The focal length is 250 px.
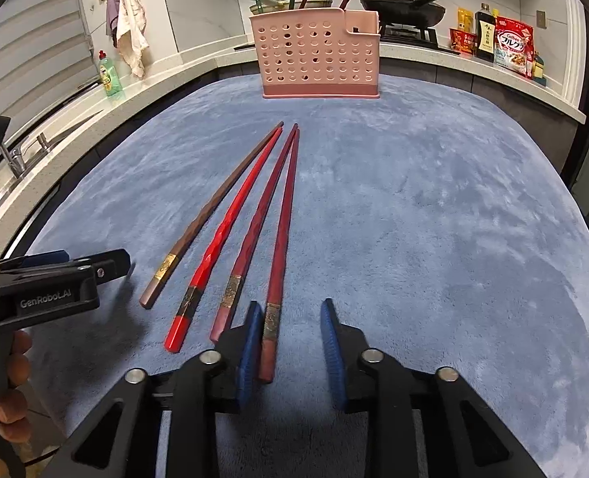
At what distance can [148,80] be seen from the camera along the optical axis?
694 mm

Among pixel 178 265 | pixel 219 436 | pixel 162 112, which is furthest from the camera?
pixel 162 112

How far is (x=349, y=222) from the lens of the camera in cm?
16.3

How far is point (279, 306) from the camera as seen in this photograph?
0.128 m

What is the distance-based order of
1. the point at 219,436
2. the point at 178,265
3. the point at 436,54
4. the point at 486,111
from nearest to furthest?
the point at 219,436
the point at 178,265
the point at 486,111
the point at 436,54

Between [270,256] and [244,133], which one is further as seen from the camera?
[244,133]

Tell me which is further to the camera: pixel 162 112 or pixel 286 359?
pixel 162 112

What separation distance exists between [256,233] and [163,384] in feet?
0.360

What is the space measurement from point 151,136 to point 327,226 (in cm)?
32.7

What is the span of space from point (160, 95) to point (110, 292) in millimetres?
541

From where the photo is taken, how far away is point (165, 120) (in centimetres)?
36.3

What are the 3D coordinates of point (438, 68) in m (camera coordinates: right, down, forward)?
(0.407, -0.487, 0.510)

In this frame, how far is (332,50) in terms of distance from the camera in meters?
0.281

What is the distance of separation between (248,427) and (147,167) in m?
0.278

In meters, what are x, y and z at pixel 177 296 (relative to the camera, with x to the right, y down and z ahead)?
(-0.070, 0.034, 0.138)

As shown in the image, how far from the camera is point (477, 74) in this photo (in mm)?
461

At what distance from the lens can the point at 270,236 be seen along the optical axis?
161mm

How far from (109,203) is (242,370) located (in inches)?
9.67

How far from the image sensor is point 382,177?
192mm

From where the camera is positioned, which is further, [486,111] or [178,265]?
[486,111]

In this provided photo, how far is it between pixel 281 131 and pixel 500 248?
23.6 cm

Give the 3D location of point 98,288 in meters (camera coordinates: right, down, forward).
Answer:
(-0.148, 0.036, 0.147)

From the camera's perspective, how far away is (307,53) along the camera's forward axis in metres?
0.291
